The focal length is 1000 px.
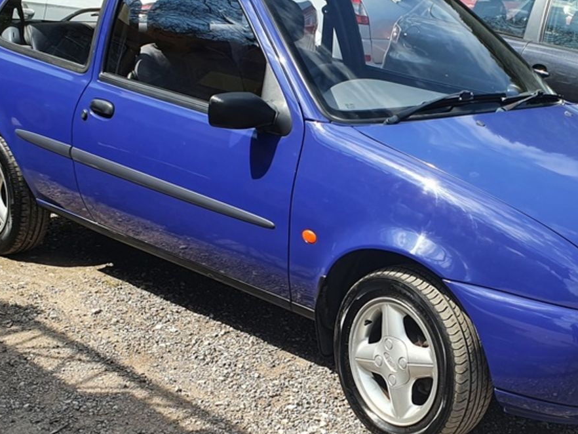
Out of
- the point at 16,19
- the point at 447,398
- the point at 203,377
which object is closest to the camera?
the point at 447,398

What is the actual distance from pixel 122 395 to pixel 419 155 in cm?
149

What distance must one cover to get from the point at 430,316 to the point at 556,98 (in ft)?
5.26

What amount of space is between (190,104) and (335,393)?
1326mm

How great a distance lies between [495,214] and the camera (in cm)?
329

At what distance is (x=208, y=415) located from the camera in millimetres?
3824

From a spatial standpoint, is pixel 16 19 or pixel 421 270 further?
pixel 16 19

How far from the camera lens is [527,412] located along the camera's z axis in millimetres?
3316

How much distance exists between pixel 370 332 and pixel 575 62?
351 cm

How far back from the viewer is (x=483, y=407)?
3414mm

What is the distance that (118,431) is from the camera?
3686 mm

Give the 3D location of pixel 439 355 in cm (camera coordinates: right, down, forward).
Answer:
(51, 47, 338)

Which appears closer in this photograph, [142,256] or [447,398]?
[447,398]

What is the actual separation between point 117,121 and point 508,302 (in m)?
2.03

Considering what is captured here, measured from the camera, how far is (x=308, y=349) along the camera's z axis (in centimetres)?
448

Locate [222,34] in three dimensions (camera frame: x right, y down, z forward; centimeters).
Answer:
(-27, -74, 422)

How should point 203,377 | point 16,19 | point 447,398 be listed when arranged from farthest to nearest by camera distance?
1. point 16,19
2. point 203,377
3. point 447,398

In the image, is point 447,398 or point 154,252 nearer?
point 447,398

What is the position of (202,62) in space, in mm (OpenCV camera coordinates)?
(-353, -633, 4267)

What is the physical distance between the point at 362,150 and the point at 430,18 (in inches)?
47.8

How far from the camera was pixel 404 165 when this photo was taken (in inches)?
139

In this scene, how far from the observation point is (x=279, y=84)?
13.0 feet

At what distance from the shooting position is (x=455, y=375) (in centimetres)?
333
